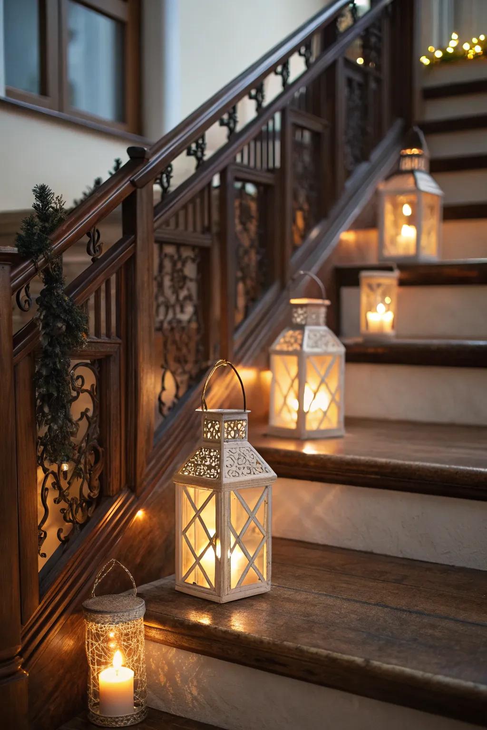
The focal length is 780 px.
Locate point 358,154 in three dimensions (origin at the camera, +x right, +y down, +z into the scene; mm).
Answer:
(461, -844, 3123)

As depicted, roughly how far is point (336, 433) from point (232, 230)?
24.6 inches

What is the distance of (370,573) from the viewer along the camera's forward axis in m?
1.72

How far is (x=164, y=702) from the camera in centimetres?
156

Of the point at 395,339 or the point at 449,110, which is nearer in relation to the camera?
the point at 395,339

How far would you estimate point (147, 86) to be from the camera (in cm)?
380

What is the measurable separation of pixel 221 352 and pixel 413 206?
1.05 meters

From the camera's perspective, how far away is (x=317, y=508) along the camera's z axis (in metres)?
1.95

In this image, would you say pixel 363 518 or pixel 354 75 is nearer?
pixel 363 518

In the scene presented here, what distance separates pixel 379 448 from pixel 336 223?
1.11 metres

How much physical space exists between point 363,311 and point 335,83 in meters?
0.83

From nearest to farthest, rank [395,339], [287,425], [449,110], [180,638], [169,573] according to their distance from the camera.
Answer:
1. [180,638]
2. [169,573]
3. [287,425]
4. [395,339]
5. [449,110]

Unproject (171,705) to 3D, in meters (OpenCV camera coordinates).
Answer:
(-0.14, 0.68, 1.55)

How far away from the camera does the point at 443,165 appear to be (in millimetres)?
3322

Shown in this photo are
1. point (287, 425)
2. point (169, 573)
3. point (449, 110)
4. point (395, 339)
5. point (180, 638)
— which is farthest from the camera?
point (449, 110)

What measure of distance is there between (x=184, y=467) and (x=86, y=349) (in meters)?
0.32

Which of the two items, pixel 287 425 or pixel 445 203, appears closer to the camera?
pixel 287 425

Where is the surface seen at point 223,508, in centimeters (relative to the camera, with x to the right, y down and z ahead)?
(-4, 29, 155)

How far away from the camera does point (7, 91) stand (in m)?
3.11

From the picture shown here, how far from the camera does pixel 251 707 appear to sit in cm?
146

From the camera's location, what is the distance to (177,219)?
1.92m

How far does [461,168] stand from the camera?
10.8 ft

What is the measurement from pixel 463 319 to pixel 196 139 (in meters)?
1.21
